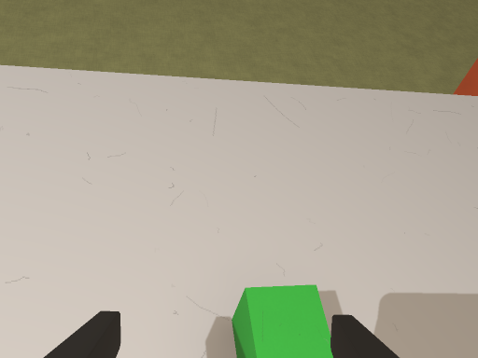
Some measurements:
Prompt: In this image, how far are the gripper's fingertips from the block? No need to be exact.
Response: About 47 mm

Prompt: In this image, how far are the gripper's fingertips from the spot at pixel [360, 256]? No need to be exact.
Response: About 127 mm

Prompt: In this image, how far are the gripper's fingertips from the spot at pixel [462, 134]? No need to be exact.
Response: About 272 mm

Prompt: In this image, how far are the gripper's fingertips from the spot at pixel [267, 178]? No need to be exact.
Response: About 141 mm

